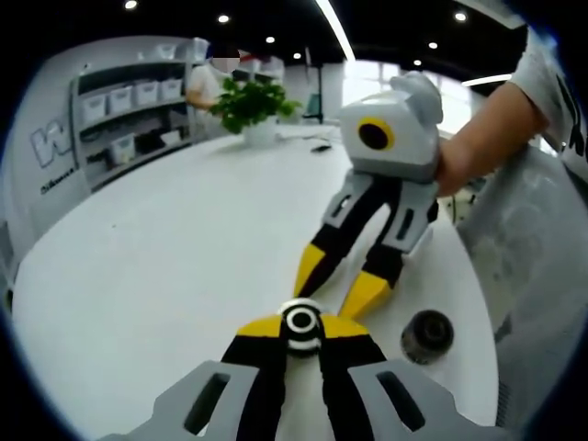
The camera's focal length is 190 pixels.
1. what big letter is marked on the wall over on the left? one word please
w
2. What's the camera depth reading for pixel column 448, row 294 (inches)? Just the number.
5.6
3. At what distance from the camera does pixel column 317, row 341 appear (inches)? Just the number.
4.2
4. How far does the point seen at column 302, row 323 lie from the point of view of this shot (inches)? Just the number.
4.6
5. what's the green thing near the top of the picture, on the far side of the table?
a leafy potted plant
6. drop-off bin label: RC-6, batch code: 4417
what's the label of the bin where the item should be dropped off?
the drop-off bin label is RC-6.
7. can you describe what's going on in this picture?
a gripper with yellow-tipped fingers is holding a small round black and white object over a white table. someone on the right is holding a second, similar gripper, and a small dark cylinder sits nearby. there are shelves with white bins in the background.
8. Find the distance between pixel column 378, row 319 and the camera. [inches] Just the number.
5.3
